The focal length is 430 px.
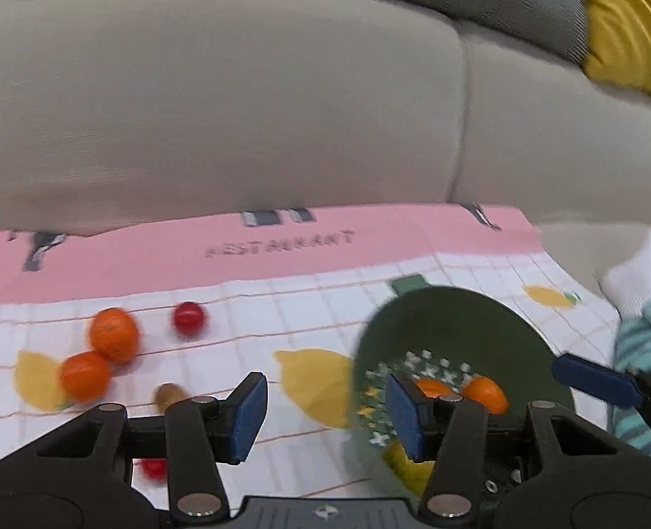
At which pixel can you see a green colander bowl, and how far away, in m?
(461, 333), 0.368 m

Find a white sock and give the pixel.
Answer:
(637, 270)

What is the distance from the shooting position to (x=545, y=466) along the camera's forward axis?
64 mm

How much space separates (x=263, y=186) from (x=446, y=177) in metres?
0.266

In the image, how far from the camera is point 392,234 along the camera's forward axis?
51.1 centimetres

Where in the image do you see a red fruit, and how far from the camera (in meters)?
[188,319], 0.348 meters

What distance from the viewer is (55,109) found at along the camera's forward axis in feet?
1.239

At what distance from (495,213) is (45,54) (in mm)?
635

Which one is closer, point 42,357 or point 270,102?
point 42,357

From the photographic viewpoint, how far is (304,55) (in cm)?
45.9

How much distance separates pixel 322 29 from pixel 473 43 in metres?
0.241

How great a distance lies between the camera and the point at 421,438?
101mm

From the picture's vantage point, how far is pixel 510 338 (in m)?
0.349

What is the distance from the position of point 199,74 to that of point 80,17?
163 mm

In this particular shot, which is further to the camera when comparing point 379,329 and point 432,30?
point 432,30

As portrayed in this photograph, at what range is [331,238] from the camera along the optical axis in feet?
1.596

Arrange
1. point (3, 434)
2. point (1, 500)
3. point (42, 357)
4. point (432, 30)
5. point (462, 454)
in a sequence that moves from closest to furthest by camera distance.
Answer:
point (1, 500)
point (462, 454)
point (3, 434)
point (42, 357)
point (432, 30)

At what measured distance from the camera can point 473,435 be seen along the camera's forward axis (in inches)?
3.24

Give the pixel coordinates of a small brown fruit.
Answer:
[168,394]

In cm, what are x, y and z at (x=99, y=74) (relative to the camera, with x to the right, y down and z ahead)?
(-24.5, -20.9, 38.4)

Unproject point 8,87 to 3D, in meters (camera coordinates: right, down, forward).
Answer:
(-0.352, -0.202, 0.346)
